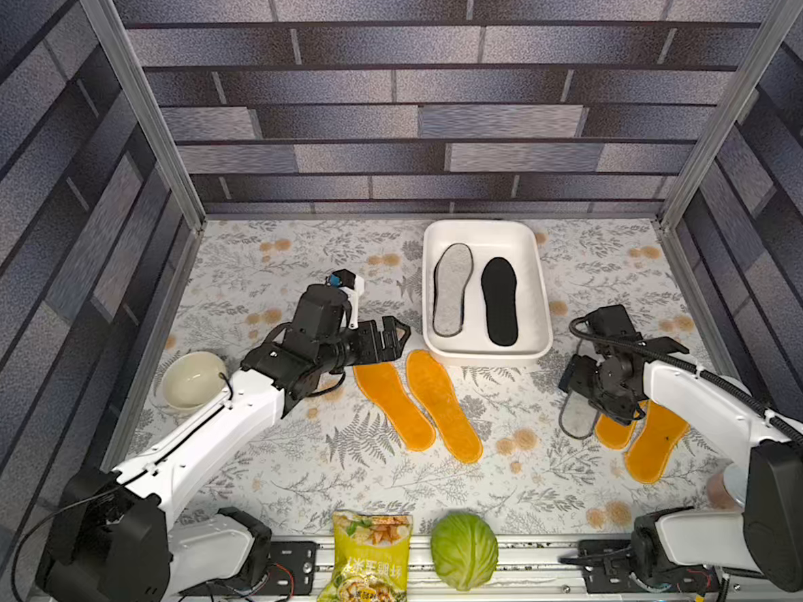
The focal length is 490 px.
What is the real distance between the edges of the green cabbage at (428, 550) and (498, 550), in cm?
10.1
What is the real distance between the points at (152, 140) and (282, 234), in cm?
34.3
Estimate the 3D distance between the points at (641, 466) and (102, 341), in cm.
98.6
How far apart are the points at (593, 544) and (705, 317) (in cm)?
59.9
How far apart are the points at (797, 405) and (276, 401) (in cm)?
84.8
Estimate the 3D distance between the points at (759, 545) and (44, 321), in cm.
94.4
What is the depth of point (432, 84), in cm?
100.9
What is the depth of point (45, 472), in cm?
76.2
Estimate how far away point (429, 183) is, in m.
1.206
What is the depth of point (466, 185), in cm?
120.8
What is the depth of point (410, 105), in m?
1.048
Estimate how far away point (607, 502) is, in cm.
82.2
